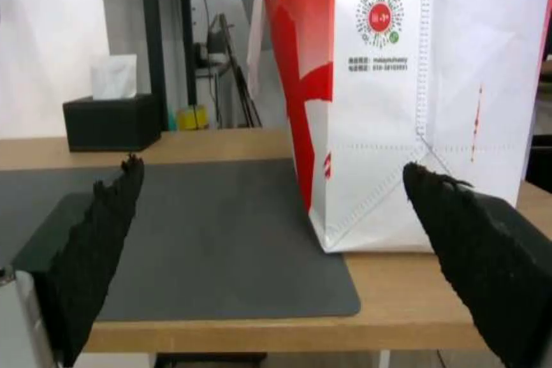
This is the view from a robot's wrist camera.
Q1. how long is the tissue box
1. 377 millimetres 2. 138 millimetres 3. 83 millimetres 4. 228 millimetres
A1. 4.

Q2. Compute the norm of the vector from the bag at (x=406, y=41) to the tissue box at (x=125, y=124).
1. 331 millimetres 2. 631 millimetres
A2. 2.

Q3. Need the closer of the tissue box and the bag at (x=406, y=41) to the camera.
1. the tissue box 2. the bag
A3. 2.

